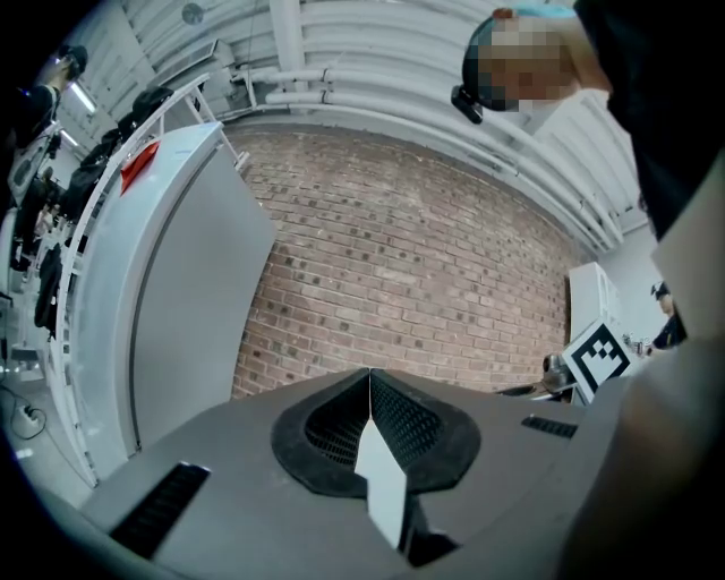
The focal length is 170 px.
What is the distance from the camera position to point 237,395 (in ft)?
2.07

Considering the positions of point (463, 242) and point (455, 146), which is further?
point (455, 146)

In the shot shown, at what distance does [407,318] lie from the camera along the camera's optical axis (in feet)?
2.54

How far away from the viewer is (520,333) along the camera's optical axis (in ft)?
2.65

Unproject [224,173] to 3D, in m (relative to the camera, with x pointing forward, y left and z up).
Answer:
(0.331, 0.378, 0.306)

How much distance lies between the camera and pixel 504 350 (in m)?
0.78

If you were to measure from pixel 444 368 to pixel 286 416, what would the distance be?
2.871 ft

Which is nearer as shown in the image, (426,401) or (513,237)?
(426,401)

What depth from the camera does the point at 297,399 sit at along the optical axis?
6.8cm

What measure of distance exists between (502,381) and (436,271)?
75.0cm

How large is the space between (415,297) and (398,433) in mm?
757

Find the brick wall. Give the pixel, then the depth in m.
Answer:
(372, 323), 0.759 m

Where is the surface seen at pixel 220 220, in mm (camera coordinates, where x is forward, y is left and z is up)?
(380, 411, 190)

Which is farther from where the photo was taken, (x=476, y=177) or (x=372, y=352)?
(x=476, y=177)

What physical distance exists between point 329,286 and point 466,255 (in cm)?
75.9

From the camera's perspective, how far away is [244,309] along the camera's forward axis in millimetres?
617

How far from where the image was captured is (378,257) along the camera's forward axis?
0.82 meters

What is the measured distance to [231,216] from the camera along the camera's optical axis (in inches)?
16.57
